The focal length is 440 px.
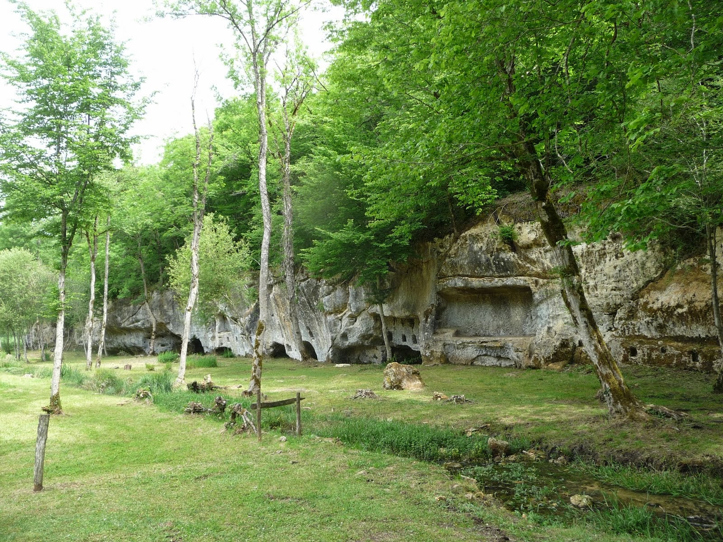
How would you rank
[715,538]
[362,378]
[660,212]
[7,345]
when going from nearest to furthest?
[715,538] < [660,212] < [362,378] < [7,345]

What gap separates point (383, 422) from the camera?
1041 cm

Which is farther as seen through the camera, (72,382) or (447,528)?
(72,382)

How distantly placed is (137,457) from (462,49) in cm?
1026

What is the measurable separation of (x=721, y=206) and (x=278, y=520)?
9370 millimetres

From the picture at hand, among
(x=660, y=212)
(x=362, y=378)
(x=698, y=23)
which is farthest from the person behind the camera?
(x=362, y=378)

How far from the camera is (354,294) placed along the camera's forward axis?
24438 millimetres

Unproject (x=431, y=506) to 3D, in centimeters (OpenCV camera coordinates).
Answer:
(97, 324, 604)

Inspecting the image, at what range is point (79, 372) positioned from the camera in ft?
68.4

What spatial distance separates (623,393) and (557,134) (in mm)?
5595

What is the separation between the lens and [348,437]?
975cm

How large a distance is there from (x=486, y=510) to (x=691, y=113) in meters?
8.11

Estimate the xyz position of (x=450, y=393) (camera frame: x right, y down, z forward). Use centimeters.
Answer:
(279, 385, 1381)

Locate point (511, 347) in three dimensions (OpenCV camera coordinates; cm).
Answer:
(612, 311, 1794)

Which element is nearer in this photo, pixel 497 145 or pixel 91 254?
pixel 497 145

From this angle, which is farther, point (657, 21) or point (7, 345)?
point (7, 345)

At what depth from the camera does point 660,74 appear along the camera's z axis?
606 cm

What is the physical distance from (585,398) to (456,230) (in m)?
10.2

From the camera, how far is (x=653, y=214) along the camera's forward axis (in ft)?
27.0

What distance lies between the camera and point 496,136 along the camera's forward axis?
1004 centimetres

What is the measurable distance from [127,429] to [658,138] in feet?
46.1

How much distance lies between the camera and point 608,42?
850 cm

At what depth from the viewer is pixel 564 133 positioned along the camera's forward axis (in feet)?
30.8
